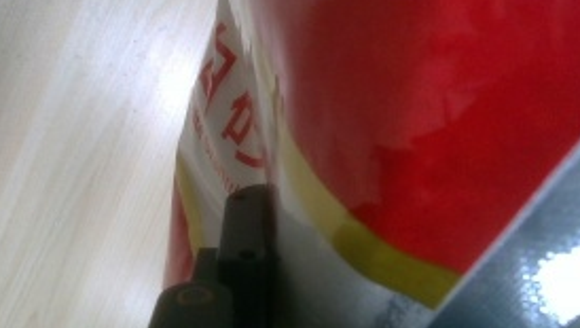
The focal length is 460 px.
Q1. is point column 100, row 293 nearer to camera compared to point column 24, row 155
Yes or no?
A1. no

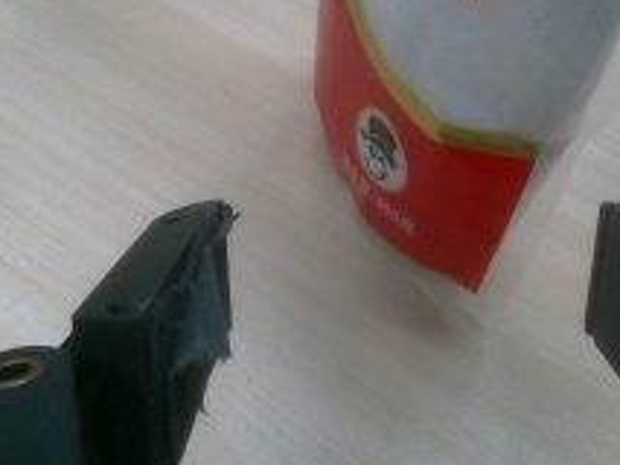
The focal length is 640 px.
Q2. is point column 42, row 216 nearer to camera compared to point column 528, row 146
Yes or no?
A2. no

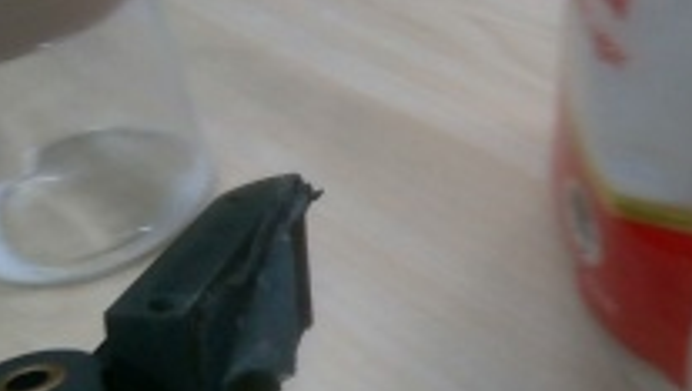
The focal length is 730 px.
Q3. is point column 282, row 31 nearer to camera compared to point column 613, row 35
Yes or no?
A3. no

